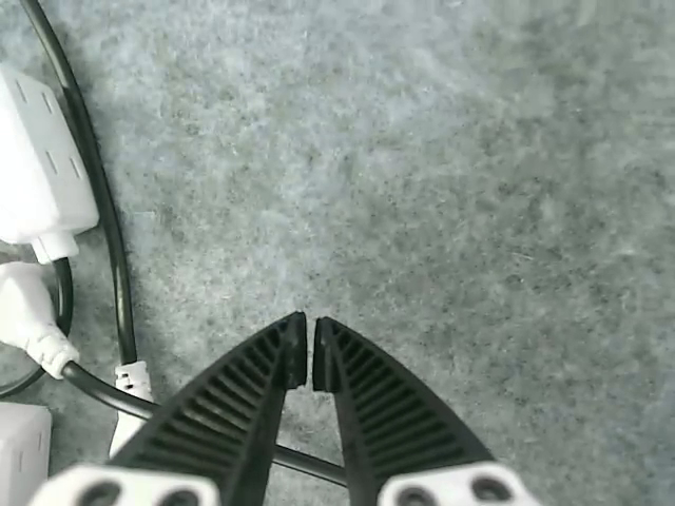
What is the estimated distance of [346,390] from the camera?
0.104m

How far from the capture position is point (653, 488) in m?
0.137

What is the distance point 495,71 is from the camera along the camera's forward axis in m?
0.141

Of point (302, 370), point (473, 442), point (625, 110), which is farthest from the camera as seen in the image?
point (625, 110)

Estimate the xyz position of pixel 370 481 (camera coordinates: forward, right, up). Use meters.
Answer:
(0.080, 0.004, -0.038)

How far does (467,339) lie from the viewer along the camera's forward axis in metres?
0.142

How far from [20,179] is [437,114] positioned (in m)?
0.118

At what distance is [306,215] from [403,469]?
86 mm

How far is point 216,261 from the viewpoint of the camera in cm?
15.1

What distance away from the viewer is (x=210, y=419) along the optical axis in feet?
0.290

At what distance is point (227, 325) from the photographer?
5.94 inches

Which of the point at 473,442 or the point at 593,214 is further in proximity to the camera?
the point at 593,214

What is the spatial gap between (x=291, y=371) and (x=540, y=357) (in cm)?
7.5

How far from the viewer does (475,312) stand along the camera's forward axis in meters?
0.142

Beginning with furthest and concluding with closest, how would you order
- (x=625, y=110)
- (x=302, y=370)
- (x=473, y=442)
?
(x=625, y=110)
(x=302, y=370)
(x=473, y=442)

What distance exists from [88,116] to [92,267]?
4.9 cm

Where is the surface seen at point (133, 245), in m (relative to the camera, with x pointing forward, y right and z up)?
(0.154, -0.069, 0.003)

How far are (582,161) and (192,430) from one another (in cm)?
12.4

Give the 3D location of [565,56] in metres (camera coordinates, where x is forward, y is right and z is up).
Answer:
(0.138, 0.063, 0.057)

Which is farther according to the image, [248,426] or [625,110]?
[625,110]

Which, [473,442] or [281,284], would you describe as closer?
[473,442]

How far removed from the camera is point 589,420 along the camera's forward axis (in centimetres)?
13.9

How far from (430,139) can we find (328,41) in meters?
0.044
